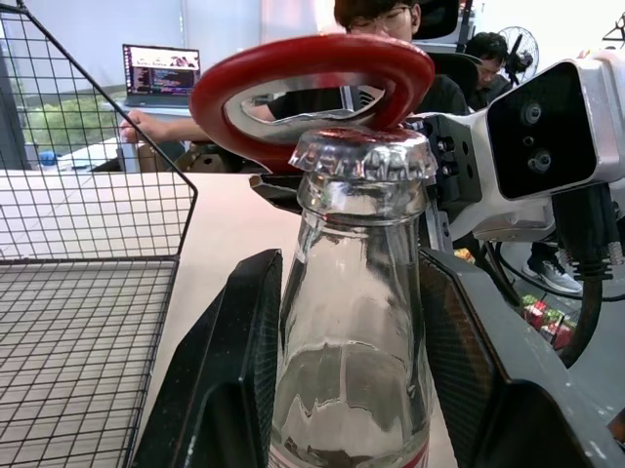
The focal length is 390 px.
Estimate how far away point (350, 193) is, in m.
0.08
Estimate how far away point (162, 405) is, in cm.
6.0
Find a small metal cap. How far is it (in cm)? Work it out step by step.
Pixel: (339, 153)
Opposite edges: (294, 152), (434, 156)
Size in the image = √((434 - 294)² + (156 - 152)²) = 140 px
Real size ≈ 3.0 cm
Distance = focal length × real size / size in the image = 390 × 3.0 / 140 = 8.4 cm
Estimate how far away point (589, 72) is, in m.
0.13
